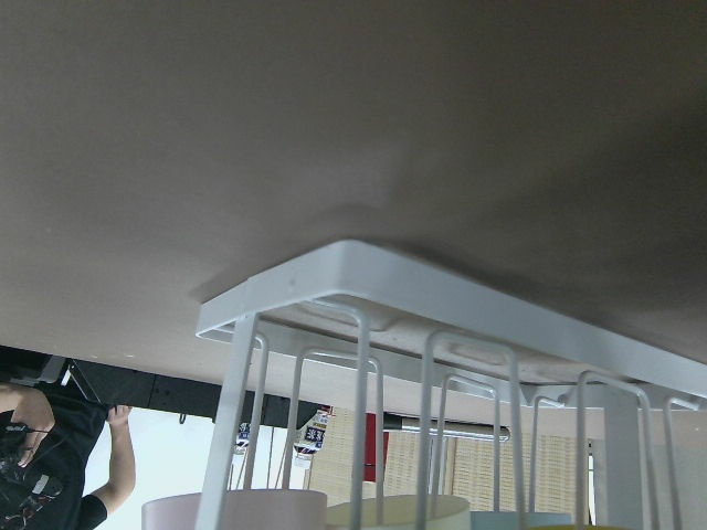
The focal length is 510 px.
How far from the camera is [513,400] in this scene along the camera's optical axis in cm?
20.4

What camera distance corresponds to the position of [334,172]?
0.103 m

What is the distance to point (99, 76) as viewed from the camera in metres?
0.083

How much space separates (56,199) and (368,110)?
0.099 meters

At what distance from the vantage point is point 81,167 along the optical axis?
11.6 cm

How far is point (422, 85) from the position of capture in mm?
75

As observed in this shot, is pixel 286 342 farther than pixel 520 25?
Yes

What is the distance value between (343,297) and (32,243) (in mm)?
112

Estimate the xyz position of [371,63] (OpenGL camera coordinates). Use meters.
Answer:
(0.002, 0.029, -0.072)

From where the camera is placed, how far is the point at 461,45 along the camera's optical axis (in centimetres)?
6.6

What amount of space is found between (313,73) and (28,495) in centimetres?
158.2

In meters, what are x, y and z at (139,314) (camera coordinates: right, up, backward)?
(-0.120, -0.026, -0.288)

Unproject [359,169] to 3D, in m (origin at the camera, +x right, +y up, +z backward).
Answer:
(0.001, 0.019, -0.101)

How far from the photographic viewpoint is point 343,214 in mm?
122

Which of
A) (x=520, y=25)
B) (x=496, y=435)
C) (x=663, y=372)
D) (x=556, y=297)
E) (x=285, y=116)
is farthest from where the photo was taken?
(x=496, y=435)

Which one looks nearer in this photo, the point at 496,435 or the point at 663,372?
the point at 663,372

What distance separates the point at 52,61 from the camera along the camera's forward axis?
80mm

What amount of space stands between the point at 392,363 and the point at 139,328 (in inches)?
6.71

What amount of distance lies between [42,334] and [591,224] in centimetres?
46.7

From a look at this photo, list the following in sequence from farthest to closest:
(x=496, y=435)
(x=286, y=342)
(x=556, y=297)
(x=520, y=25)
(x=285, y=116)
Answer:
(x=496, y=435), (x=286, y=342), (x=556, y=297), (x=285, y=116), (x=520, y=25)

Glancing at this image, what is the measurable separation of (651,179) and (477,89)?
0.039 metres

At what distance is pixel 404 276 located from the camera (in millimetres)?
140

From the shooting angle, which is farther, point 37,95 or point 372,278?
point 372,278
